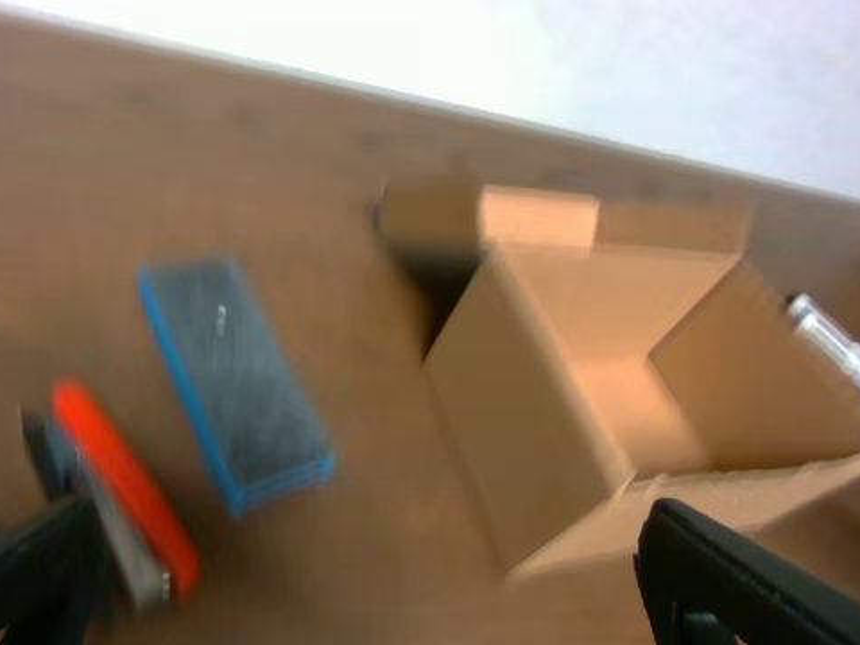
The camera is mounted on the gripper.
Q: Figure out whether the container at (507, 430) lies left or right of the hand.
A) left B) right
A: B
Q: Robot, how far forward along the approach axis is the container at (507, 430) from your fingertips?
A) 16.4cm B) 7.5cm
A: A
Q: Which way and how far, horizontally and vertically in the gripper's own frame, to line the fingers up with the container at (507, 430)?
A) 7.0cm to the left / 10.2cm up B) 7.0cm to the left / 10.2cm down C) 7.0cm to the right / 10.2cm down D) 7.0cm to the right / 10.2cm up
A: C
